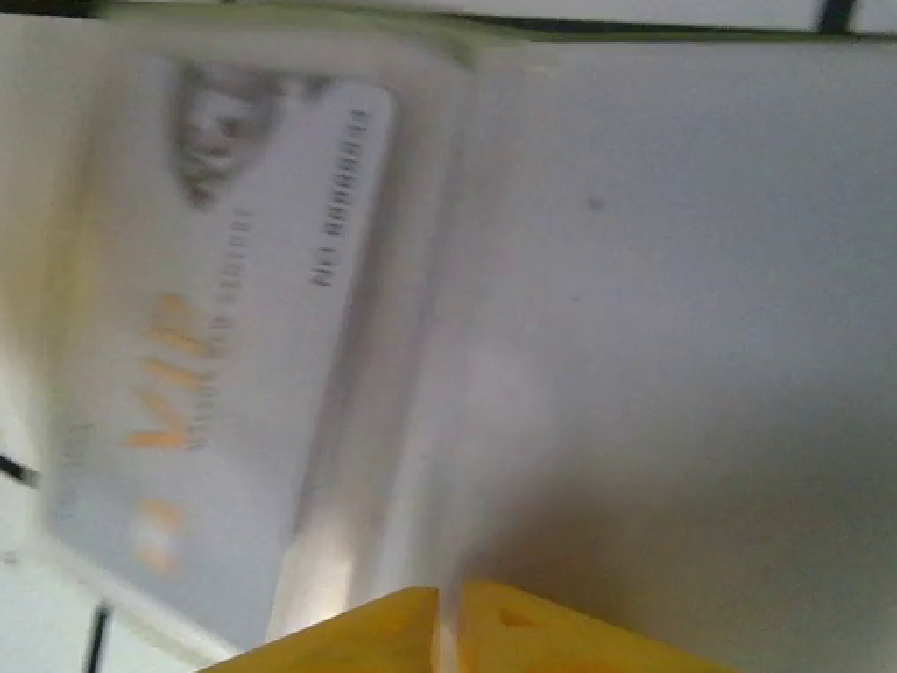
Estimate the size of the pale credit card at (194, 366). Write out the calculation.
Actual size ~ 8.7 cm
Opposite edges: (145, 594), (258, 69)
Size in pixels = sqrt((258 - 145)**2 + (594 - 69)**2) = 537 px
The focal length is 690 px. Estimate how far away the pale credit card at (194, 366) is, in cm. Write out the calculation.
Distance = focal length * actual size / size in pixels = 690 * 8.7 / 537 = 11.2 cm
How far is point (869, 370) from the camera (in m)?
0.073
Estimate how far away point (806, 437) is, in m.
0.076
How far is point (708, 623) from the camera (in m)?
0.083
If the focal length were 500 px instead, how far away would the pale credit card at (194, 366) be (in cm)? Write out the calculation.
Distance = focal length * actual size / size in pixels = 500 * 8.7 / 537 = 8.1 cm
